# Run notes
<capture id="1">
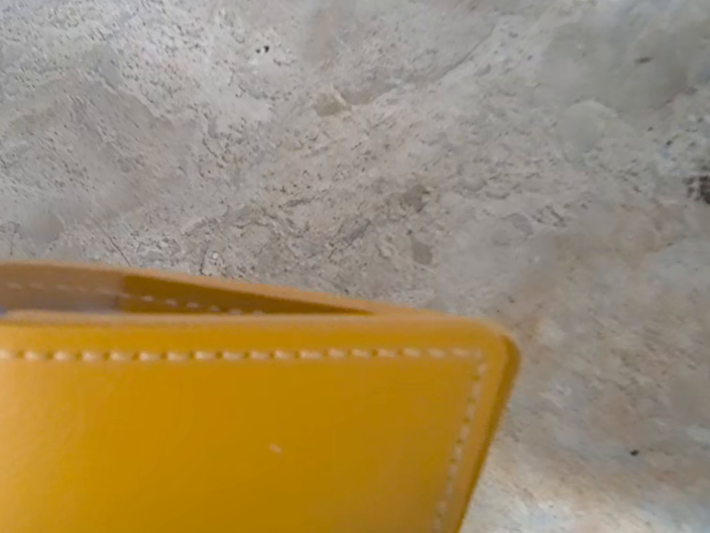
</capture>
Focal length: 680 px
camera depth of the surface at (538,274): 168 millimetres
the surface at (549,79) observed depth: 171 millimetres
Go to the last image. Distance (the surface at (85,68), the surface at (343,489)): 189 millimetres
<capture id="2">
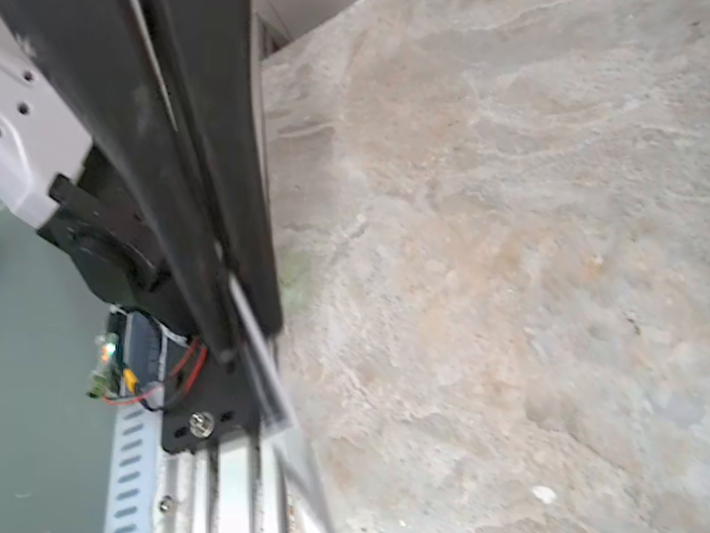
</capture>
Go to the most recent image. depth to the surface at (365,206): 459 millimetres
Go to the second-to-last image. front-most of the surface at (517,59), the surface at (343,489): the surface at (343,489)
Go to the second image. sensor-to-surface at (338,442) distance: 374 millimetres
